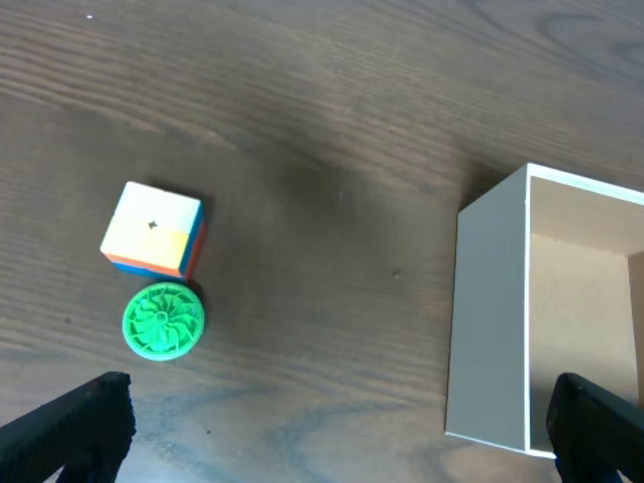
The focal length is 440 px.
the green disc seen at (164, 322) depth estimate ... 29.0 cm
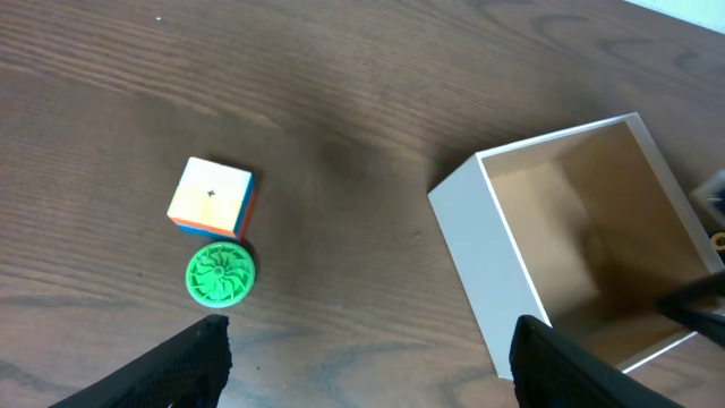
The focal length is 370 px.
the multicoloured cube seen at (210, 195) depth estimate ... 28.0 cm
